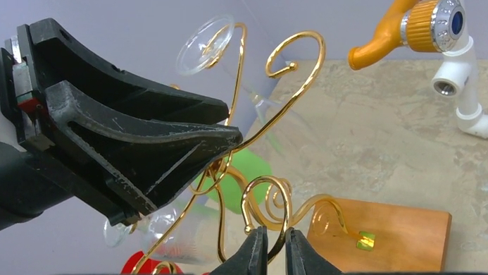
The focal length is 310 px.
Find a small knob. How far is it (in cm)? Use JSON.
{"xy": [432, 24], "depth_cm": 21.7}
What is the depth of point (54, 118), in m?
0.126
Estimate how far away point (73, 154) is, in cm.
14.8
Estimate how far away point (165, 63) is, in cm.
61.9
